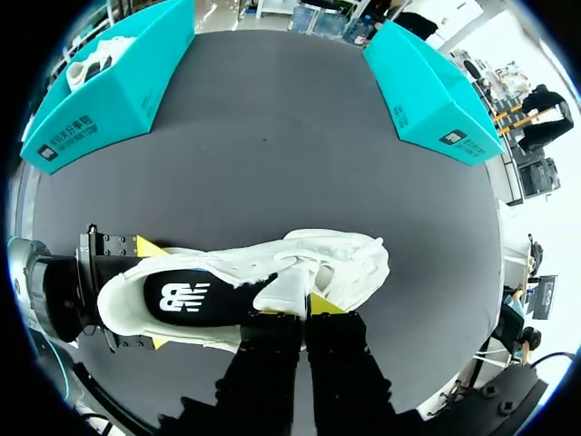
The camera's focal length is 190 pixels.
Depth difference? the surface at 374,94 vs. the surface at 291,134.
Approximately 2.6 inches
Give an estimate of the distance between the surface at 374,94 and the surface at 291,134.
Approximately 8.9 inches
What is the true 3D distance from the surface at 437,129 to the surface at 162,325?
Approximately 19.0 inches
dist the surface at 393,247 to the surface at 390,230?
Approximately 1.1 inches
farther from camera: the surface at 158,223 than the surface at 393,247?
No
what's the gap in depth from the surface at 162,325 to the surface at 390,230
Approximately 5.9 inches
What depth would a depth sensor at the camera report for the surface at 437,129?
Approximately 10.1 inches
